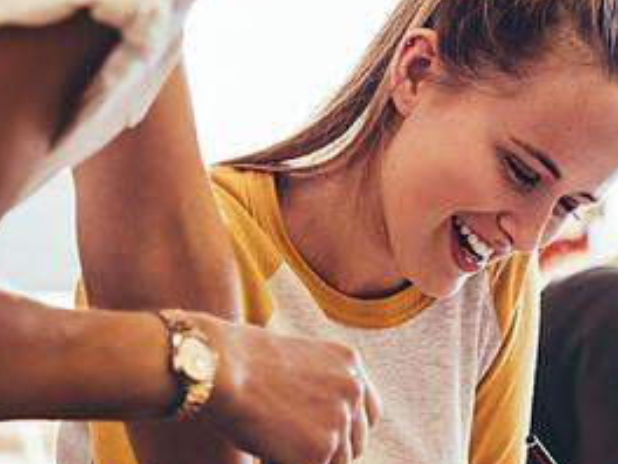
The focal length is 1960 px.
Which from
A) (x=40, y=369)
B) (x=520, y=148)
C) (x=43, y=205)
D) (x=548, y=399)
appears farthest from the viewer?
(x=43, y=205)

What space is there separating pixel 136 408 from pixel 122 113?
0.41 feet

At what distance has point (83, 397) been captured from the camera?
0.82 meters

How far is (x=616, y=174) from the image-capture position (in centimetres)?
152

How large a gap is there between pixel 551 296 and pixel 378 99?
81cm

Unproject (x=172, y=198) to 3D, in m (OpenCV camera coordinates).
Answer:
(-0.08, -0.02, 1.17)

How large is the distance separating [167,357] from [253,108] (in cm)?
494

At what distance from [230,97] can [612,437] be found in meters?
3.71

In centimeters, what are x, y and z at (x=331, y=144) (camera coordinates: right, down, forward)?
(2, -7, 158)

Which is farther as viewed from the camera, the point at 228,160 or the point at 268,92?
the point at 268,92

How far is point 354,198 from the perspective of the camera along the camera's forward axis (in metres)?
1.53

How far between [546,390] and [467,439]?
0.72m

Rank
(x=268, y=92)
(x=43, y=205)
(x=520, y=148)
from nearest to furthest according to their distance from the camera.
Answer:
(x=520, y=148)
(x=43, y=205)
(x=268, y=92)

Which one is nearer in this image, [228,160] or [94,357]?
[94,357]

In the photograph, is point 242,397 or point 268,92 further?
point 268,92

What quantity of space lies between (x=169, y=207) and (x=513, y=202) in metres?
0.39

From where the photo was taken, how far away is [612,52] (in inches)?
59.3

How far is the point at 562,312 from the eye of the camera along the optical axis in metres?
2.30

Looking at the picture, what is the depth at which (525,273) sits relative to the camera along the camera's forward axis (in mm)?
1626

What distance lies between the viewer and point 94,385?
825 millimetres

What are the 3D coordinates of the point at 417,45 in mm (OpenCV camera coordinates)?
(86, -147, 1550)

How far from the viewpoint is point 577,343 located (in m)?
2.25

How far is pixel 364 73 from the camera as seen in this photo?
159cm
